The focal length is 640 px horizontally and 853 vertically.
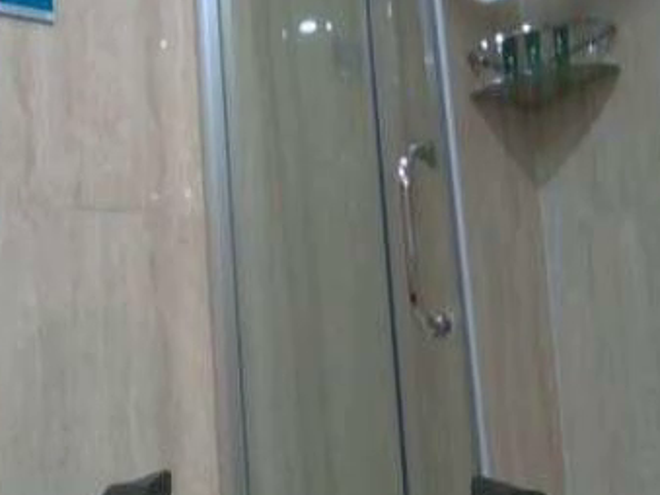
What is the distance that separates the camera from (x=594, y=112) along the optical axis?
1.483m

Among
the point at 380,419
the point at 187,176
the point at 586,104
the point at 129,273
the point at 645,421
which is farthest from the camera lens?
the point at 586,104

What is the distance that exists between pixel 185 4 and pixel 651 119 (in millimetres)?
977

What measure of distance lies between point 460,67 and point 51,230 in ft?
3.055

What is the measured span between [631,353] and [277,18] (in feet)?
2.995

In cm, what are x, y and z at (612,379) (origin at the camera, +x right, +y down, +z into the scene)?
(61.2, 21.6, 141.2)

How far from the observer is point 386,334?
0.736 metres

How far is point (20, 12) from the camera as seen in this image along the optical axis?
0.917 metres

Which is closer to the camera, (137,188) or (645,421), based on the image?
(137,188)

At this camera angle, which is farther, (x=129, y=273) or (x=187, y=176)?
(x=187, y=176)

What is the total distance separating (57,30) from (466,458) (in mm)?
744

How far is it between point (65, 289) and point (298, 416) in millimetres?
380

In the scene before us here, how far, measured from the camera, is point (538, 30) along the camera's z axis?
1.479 m

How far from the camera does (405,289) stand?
707mm

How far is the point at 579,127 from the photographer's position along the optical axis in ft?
4.953

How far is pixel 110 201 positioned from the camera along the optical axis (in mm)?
955

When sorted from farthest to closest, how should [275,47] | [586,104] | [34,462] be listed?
[586,104] → [275,47] → [34,462]

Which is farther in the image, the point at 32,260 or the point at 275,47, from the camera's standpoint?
the point at 275,47

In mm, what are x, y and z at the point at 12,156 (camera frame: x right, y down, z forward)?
(-455, -97, 882)

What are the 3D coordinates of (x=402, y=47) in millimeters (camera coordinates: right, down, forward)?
(82, -174, 754)

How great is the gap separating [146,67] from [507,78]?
84.1 cm

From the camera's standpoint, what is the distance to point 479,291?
1387mm

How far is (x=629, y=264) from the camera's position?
1.400 metres
